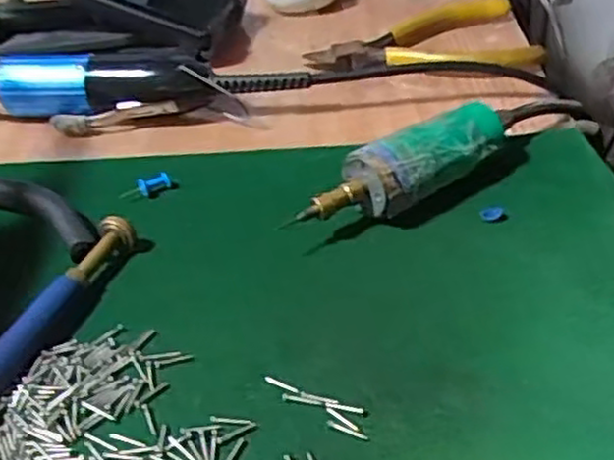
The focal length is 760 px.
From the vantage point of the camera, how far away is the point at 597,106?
1392 mm

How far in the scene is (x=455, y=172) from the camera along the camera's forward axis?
300mm

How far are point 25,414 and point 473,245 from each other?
6.52 inches

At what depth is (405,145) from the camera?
11.39 inches

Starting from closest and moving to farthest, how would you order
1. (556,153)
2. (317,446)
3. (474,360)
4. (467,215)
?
(317,446), (474,360), (467,215), (556,153)

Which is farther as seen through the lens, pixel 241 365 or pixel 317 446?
pixel 241 365

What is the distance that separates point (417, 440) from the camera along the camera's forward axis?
0.705ft

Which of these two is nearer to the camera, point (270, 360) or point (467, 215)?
point (270, 360)

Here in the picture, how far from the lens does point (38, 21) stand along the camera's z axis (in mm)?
466

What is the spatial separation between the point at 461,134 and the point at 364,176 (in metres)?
0.043

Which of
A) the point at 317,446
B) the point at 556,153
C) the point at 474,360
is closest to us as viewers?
the point at 317,446

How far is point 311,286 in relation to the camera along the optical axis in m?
0.273

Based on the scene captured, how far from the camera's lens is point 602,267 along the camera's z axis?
26.7 cm

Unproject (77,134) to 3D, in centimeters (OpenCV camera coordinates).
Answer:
(-11.5, -4.8, 37.9)

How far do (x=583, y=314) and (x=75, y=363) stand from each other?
6.53 inches

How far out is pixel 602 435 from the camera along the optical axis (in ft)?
0.694

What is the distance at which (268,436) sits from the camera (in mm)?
218

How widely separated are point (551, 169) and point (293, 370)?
0.150 meters

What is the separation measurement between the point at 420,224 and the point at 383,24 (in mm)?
238

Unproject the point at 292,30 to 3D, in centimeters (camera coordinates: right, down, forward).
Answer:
(-0.9, -12.6, 48.2)

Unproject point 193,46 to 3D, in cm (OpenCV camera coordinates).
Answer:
(-6.4, -10.2, 42.4)

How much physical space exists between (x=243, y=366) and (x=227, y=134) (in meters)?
0.167

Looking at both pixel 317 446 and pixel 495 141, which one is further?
pixel 495 141
